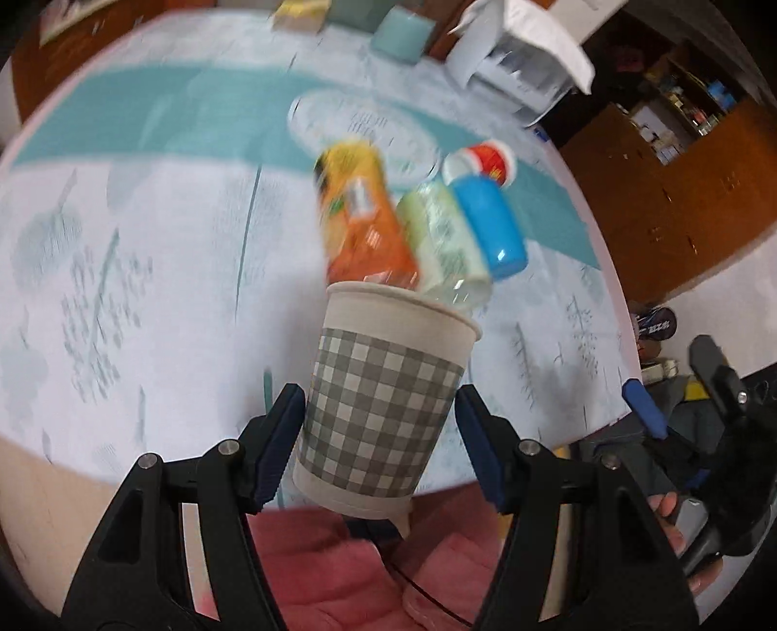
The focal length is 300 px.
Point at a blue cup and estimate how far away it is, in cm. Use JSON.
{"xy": [484, 205], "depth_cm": 34.0}
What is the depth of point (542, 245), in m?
0.50
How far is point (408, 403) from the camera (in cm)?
11.7
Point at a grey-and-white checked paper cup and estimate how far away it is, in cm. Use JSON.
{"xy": [395, 351], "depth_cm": 11.7}
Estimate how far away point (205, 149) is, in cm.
28.1
